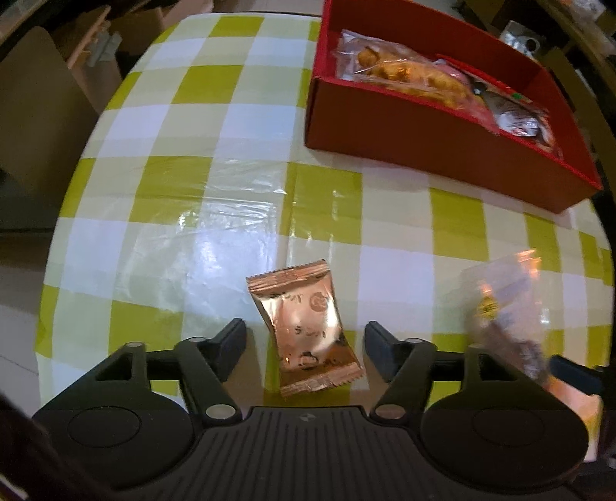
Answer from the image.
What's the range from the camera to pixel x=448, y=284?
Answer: about 193 millimetres
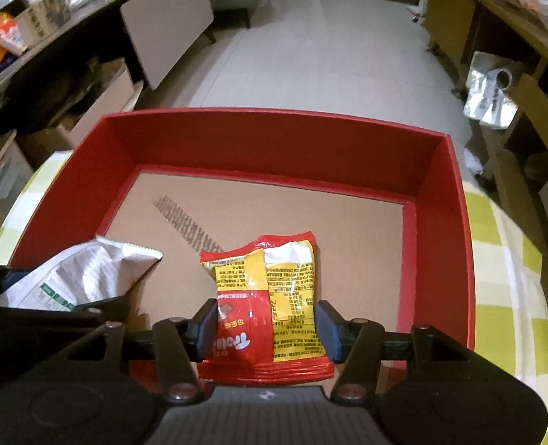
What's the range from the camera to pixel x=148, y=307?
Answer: about 188 millimetres
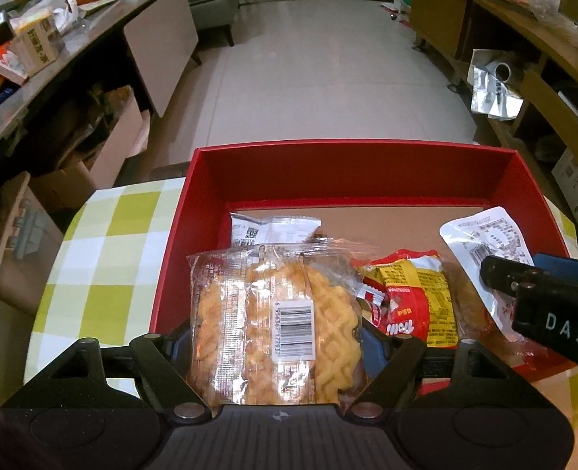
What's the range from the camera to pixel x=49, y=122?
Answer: about 414 millimetres
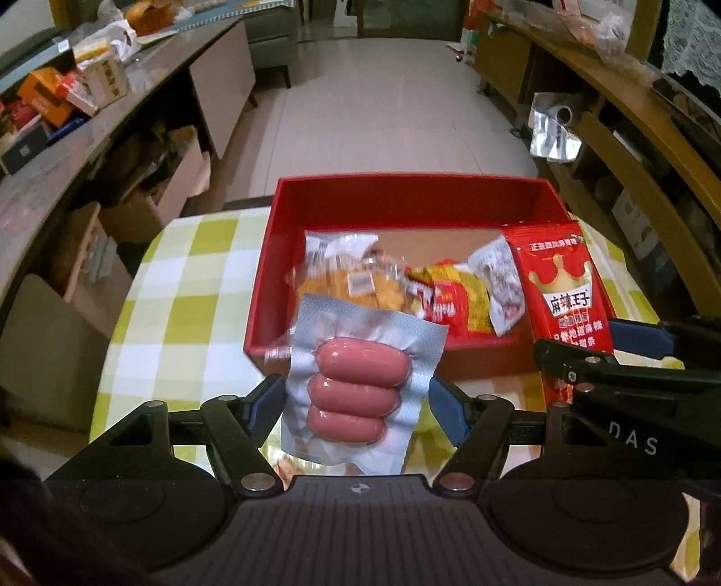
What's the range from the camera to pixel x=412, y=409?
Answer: about 151 millimetres
